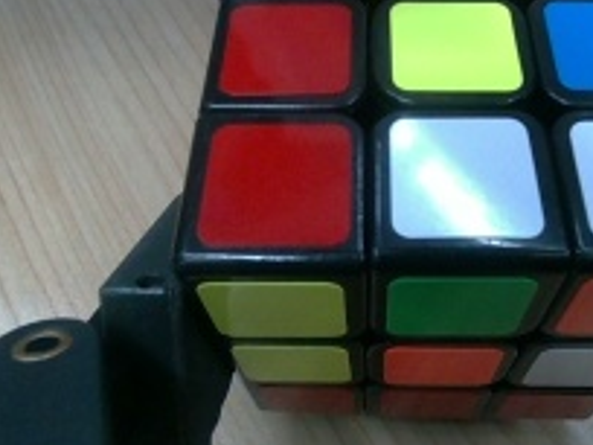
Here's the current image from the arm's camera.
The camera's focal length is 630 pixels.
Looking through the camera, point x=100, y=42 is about 0.18 metres away.
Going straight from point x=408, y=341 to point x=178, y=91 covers 0.12 metres.
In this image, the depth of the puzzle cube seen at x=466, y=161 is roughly 0.06 metres.
